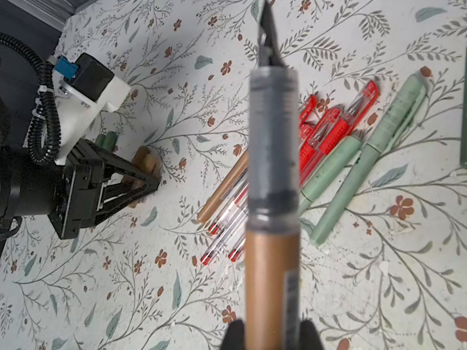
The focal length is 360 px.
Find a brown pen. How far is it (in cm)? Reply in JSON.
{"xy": [265, 341], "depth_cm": 7.2}
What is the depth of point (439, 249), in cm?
22.8
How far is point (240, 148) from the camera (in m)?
0.357
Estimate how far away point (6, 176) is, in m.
0.290
